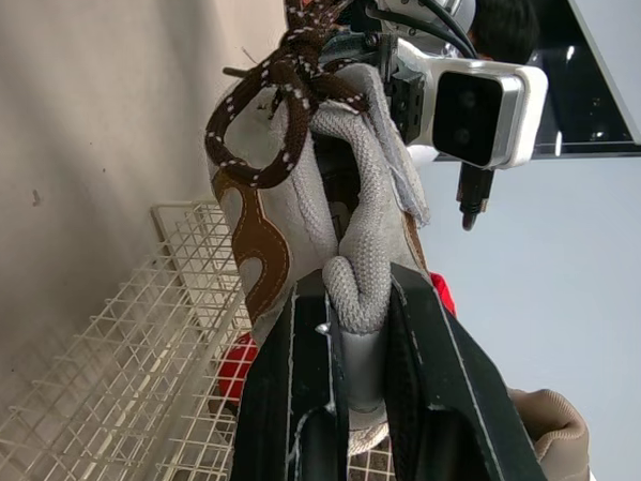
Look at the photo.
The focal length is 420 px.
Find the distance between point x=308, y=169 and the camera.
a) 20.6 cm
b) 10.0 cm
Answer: b
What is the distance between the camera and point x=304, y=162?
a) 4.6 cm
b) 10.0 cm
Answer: b
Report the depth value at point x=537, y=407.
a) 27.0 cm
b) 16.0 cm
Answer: a
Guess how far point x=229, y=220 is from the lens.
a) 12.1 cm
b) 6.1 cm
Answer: a
